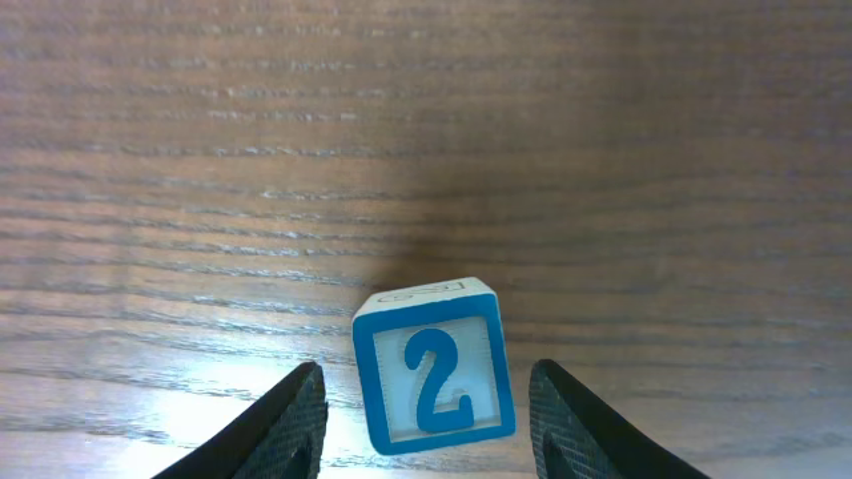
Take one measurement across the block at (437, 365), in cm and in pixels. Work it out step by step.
Real size ≈ 2.9 cm
Edge pixels: (360, 379), (505, 354)
Apparent size = √((505 − 360)² + (379 − 354)²) = 147 px
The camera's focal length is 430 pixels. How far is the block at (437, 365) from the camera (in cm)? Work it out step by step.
Depth = focal length × real size ÷ apparent size = 430 × 2.9 ÷ 147 = 8.5 cm
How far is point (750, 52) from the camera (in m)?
0.116
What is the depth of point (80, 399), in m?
0.116
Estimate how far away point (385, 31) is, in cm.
11.6
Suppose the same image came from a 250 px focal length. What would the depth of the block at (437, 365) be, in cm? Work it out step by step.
Depth = focal length × real size ÷ apparent size = 250 × 2.9 ÷ 147 = 4.9 cm
